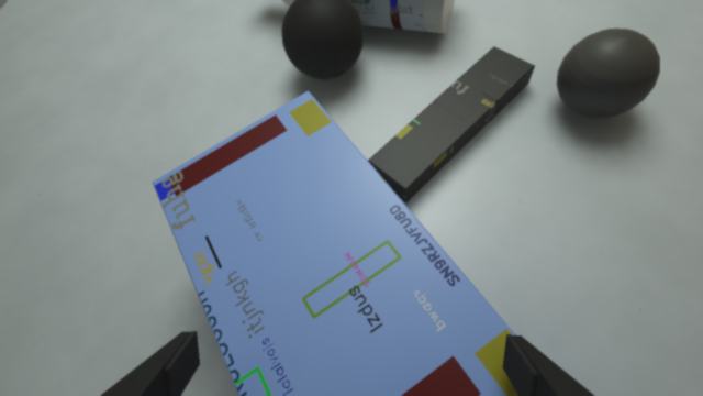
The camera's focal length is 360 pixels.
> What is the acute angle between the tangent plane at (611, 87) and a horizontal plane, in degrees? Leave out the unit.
62
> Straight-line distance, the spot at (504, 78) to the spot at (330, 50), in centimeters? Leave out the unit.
13.1
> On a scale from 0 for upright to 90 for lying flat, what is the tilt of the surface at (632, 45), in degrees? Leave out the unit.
79
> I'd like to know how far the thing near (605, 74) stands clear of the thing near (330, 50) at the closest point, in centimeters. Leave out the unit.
14.5
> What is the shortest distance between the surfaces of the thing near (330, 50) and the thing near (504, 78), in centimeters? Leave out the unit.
7.3
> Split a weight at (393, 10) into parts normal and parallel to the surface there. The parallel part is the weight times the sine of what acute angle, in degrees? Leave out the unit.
89
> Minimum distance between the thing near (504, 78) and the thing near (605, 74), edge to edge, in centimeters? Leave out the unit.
1.7
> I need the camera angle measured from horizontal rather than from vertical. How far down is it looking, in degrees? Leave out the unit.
60
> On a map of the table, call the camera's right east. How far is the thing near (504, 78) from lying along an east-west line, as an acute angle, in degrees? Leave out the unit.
44
